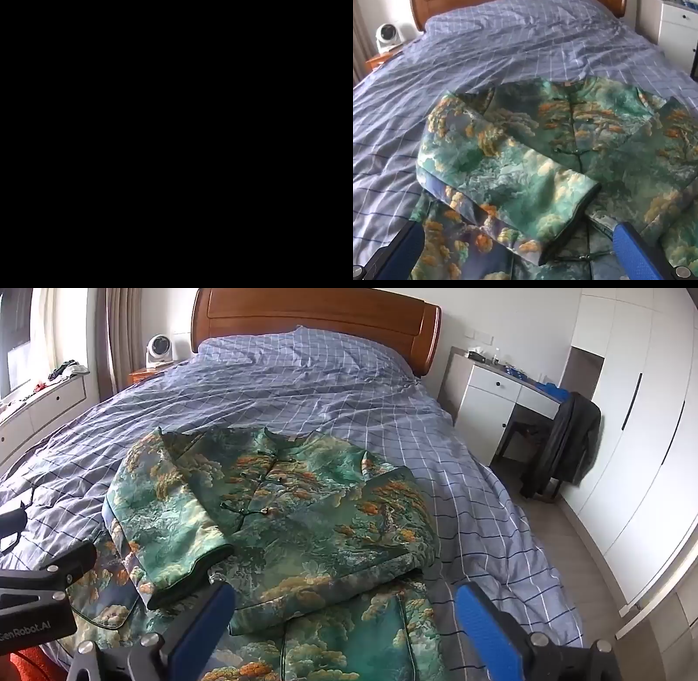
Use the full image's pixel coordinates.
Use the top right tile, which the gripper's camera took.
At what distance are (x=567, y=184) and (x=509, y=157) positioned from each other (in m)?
0.11

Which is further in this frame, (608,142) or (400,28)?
(400,28)

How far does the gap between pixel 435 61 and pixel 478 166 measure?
749mm

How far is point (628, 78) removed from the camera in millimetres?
655

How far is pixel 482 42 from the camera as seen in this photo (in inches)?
43.28

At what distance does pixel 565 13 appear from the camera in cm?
131.7

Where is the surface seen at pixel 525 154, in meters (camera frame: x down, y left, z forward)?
(0.025, -0.001, 0.371)

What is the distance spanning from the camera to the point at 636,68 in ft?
2.39

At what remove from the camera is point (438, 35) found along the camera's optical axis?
1341mm

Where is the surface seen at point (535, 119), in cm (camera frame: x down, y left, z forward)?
(-4.3, -2.2, 46.9)

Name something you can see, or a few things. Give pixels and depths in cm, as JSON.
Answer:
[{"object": "green jacket", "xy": [592, 151], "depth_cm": 38.6}, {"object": "blue checked cover", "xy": [519, 39], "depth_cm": 108.4}]

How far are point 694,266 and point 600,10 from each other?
5.321ft

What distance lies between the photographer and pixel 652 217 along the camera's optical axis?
250mm

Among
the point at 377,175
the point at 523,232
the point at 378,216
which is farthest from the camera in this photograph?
the point at 377,175

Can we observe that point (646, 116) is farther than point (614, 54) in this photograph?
No

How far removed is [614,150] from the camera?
1.249ft

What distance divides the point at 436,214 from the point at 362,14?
252.3 cm

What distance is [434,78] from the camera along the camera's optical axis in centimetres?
74.3
